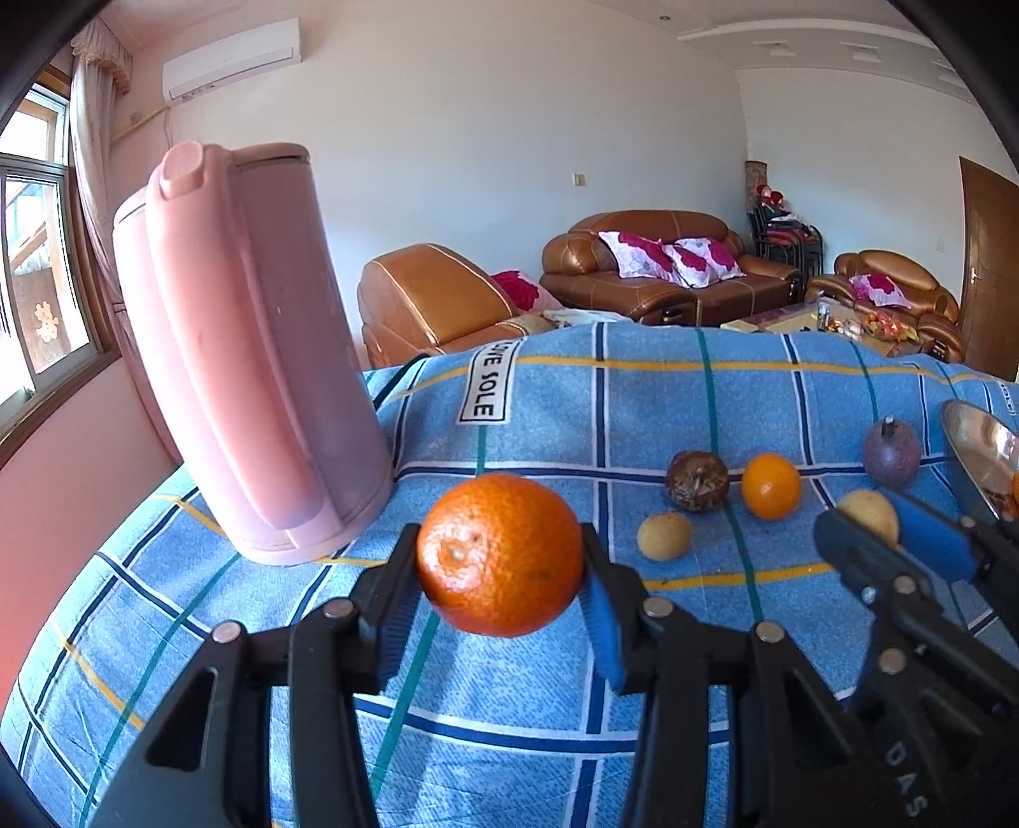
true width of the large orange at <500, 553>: 4.3 cm.
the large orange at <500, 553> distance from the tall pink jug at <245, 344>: 9.9 cm.
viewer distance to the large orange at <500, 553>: 9.0 cm.
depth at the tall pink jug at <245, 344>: 10.2 cm.
